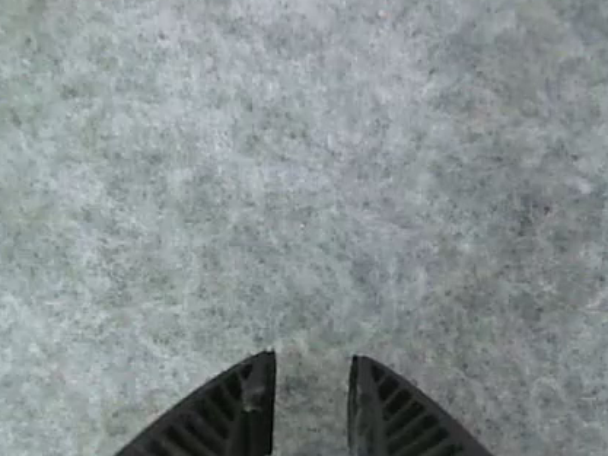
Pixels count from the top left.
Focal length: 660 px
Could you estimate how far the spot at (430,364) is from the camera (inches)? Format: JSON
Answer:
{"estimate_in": 5.3}
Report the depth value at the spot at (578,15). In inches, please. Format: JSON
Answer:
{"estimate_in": 5.8}
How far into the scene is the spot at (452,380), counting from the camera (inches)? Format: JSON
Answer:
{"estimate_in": 5.3}
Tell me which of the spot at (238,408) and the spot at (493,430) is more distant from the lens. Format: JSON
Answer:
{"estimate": "spot at (493,430)"}
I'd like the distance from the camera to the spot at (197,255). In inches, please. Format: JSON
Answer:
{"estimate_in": 5.5}
